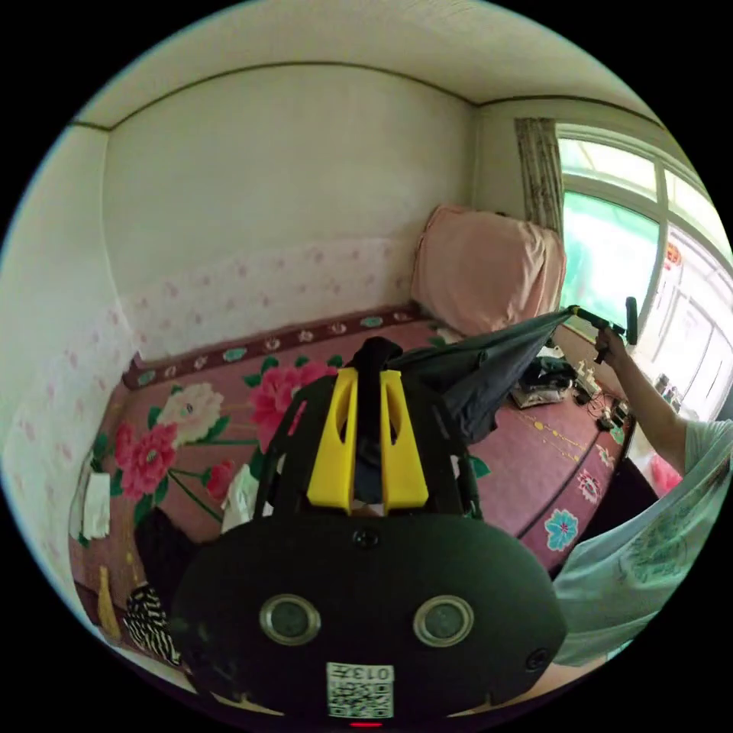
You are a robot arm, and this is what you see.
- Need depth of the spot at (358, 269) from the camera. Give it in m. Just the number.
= 1.638
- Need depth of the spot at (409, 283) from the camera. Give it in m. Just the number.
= 1.875
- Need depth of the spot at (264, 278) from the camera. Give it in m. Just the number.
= 1.412
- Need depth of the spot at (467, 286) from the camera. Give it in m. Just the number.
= 1.393
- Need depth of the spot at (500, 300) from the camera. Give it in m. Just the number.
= 1.213
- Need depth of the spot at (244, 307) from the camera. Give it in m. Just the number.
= 1.467
